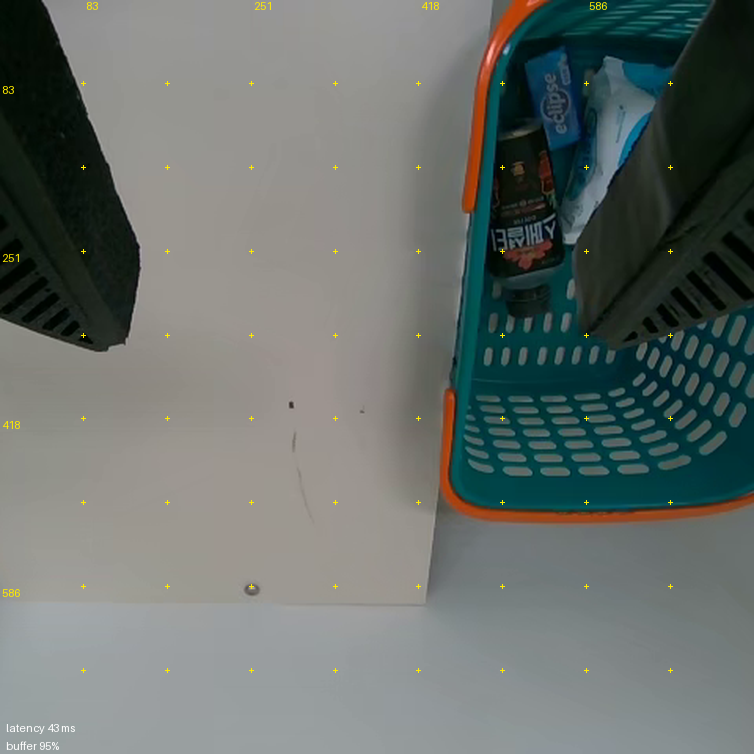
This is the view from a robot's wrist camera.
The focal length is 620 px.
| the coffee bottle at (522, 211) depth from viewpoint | 49.9 cm |
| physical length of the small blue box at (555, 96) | 7.5 cm |
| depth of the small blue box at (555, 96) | 50.1 cm |
